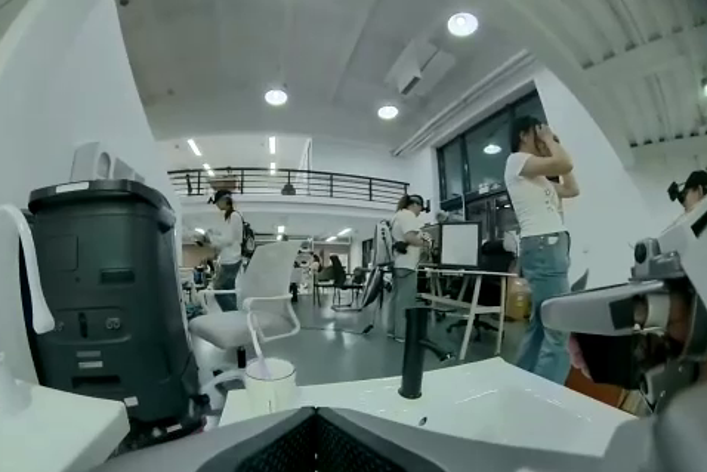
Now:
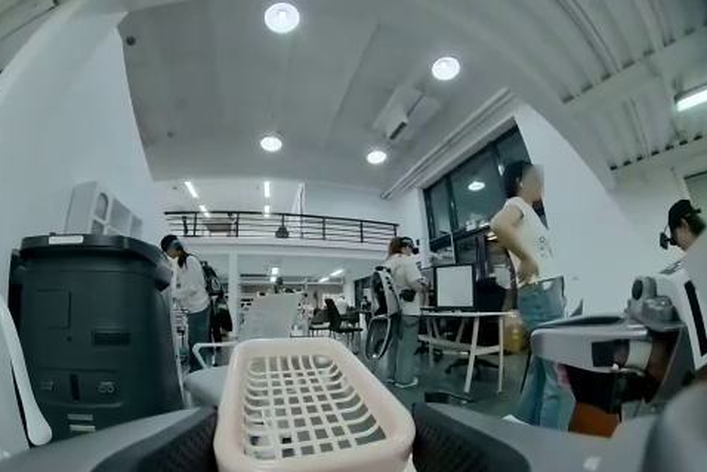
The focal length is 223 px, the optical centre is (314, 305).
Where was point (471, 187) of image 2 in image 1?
[486, 150]
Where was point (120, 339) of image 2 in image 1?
[125, 277]
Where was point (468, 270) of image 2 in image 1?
[474, 228]
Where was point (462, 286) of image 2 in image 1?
[467, 245]
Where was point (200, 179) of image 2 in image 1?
[203, 137]
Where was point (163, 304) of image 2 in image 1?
[166, 246]
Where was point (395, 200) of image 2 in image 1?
[407, 158]
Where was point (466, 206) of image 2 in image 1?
[481, 169]
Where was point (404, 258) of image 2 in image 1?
[408, 213]
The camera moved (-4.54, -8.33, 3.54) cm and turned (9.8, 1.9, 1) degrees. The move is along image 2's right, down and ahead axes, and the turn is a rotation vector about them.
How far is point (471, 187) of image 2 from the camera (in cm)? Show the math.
Match in image 1: (486, 150)
Lens distortion: too large to triangulate
Depth by eye ≈ 421.4 cm
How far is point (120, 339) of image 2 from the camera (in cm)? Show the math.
Match in image 1: (125, 277)
Lens distortion: too large to triangulate
Depth by eye ≈ 56.1 cm
